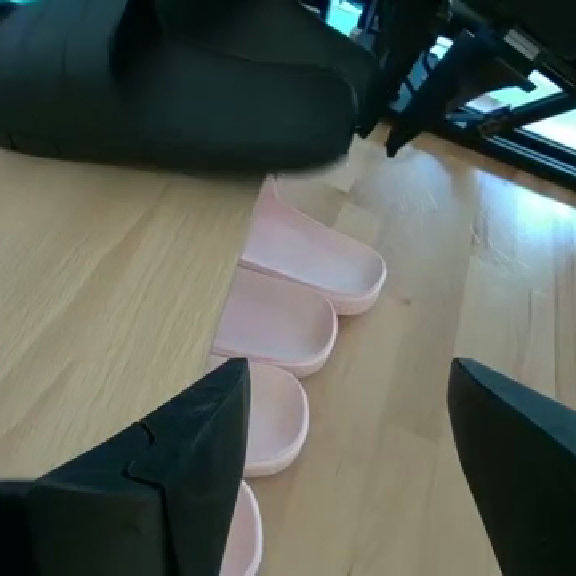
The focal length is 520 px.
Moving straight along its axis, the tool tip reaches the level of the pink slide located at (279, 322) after 0.28 m.
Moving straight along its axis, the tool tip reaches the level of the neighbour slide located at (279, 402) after 0.21 m.
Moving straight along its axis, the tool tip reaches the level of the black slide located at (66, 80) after 0.19 m.
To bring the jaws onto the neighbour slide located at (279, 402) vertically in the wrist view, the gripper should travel 0.14 m down.
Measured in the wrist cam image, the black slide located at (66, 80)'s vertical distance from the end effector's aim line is 0.07 m up.
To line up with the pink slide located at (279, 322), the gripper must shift left.
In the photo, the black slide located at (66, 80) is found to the left of the gripper.
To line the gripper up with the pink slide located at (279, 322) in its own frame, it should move 0.02 m left and 0.10 m down.
